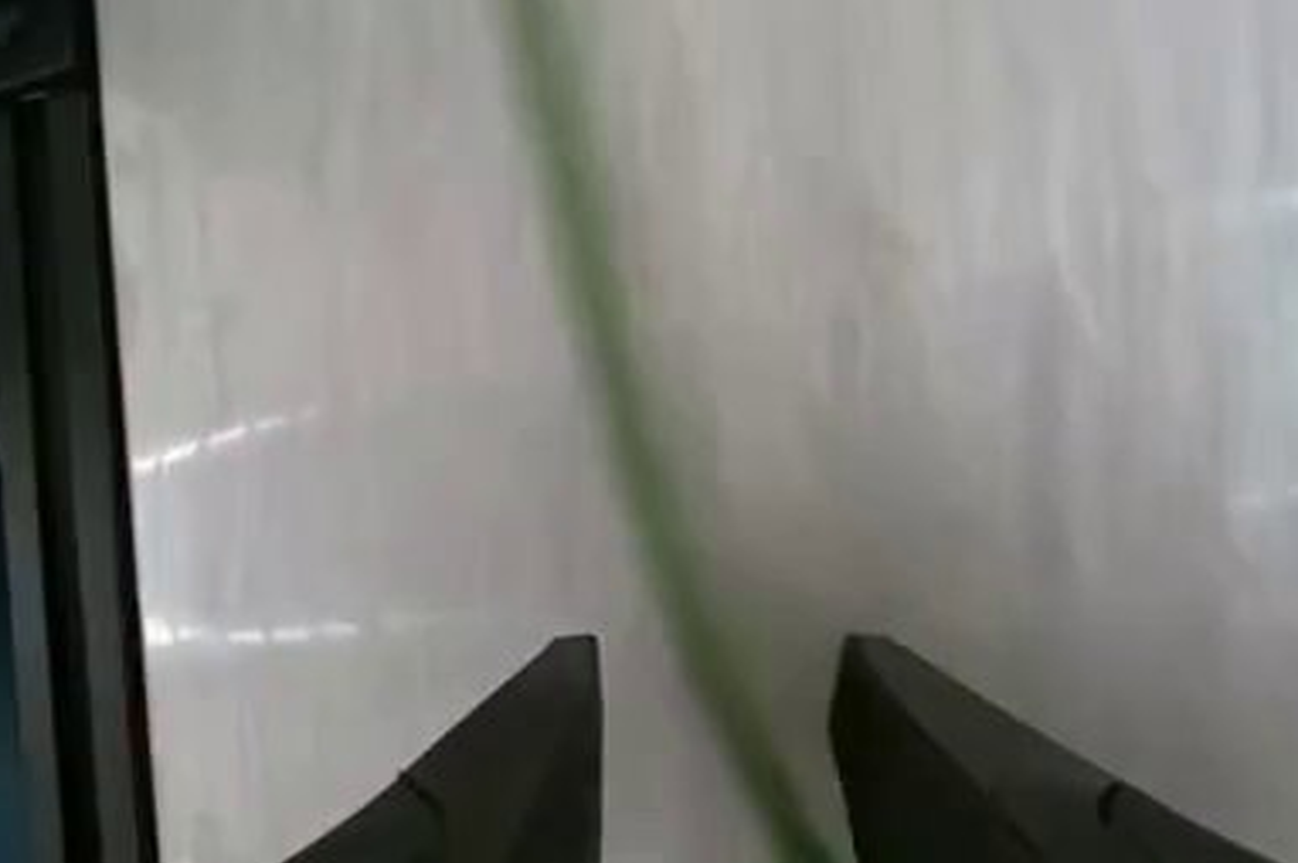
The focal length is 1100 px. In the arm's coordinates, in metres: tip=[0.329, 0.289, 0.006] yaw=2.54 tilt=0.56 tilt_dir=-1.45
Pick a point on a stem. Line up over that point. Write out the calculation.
Stem: at (643, 497)
Where the gripper would land: (725, 685)
Offset right in the image ≈ -0.009 m
Offset up in the image ≈ 0.019 m
Image right, in the arm's axes = (cos(yaw), sin(yaw)) = (cos(2.54), sin(2.54)) = (-0.824, 0.566)
Image up, in the arm's axes = (-sin(yaw), cos(yaw)) = (-0.566, -0.824)
Move = offset right * image right + offset up * image up = -0.009 * (-0.824, 0.566) + 0.019 * (-0.566, -0.824) = (-0.003, -0.021) m
New position = tip + move = (0.329, 0.289) + (-0.003, -0.021) = (0.326, 0.268) m
Length of the move = sqrt((-0.003)^2 + (-0.021)^2) = 0.021 m
Lined up to begin with (within 0.02 m)? 0.021 >= 0.02, so no
